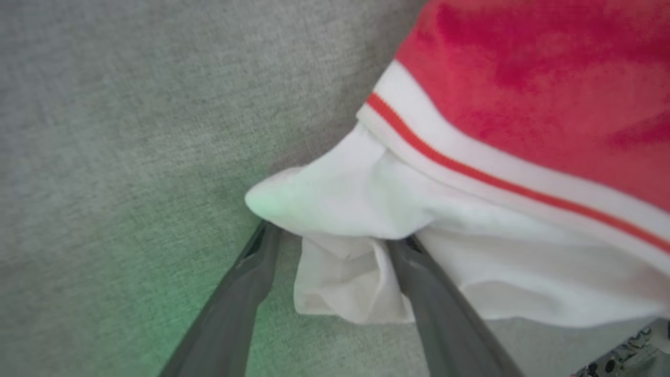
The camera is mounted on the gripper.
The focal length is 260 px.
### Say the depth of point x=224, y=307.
0.062 m

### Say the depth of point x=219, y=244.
0.085 m

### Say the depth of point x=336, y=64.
0.083 m

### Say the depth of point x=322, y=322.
0.098 m

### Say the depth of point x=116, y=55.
0.075 m

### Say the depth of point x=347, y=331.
0.101 m

